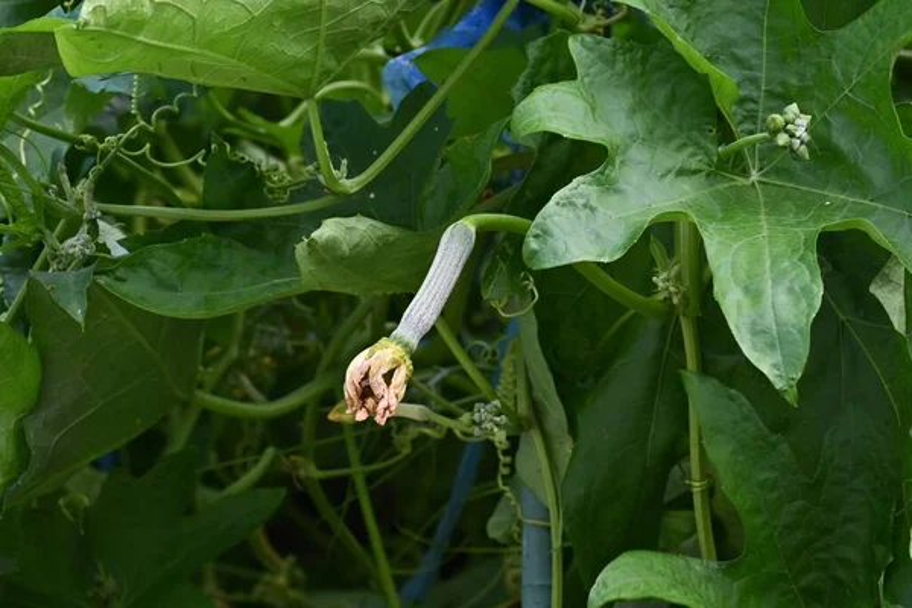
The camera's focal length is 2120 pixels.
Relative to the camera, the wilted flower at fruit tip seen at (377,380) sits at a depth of 1.17 m.
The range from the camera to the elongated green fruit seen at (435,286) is 1.20 m.
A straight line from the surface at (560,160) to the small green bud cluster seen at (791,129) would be 0.18 m long.
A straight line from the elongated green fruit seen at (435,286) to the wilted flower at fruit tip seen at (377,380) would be 0.07 m long.
